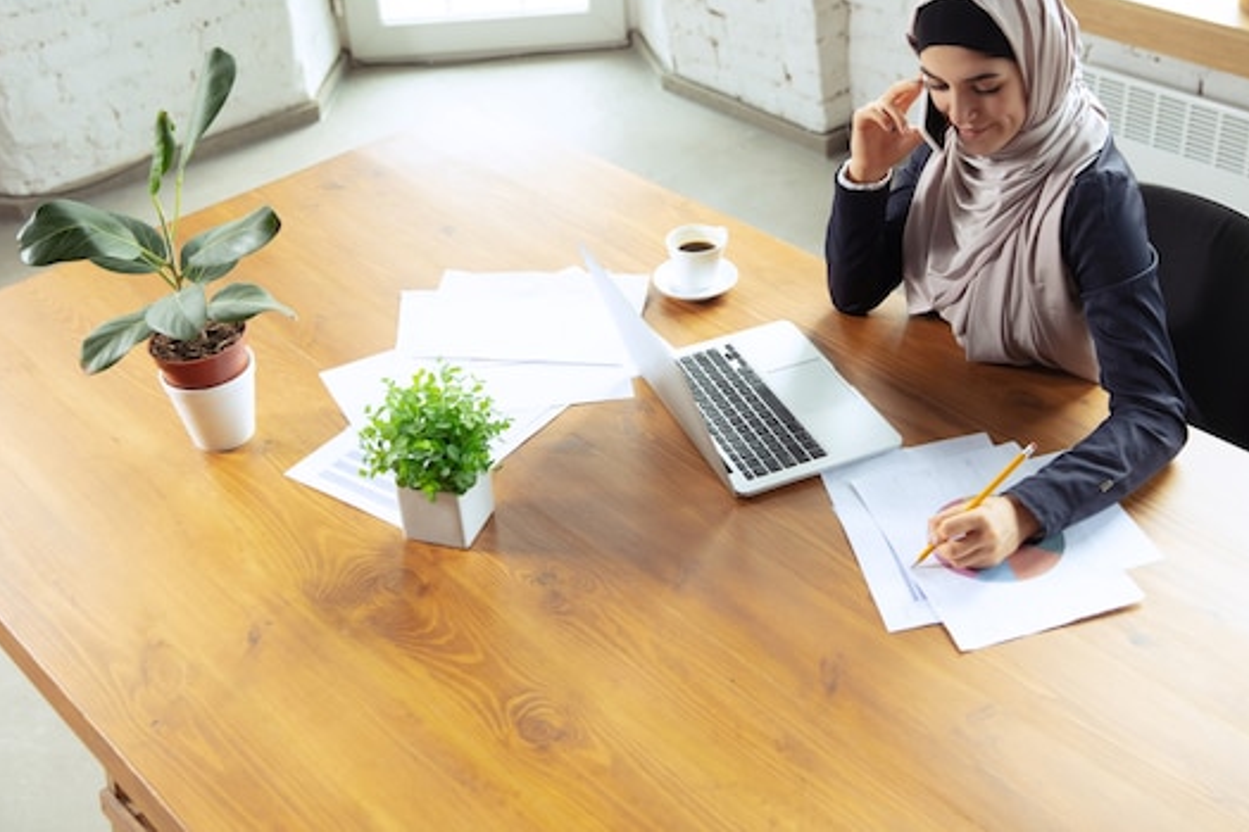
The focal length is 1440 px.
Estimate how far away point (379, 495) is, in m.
1.720
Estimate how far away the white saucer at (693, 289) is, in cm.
200.4
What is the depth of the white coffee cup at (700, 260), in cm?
200.2
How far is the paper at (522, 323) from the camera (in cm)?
197.7
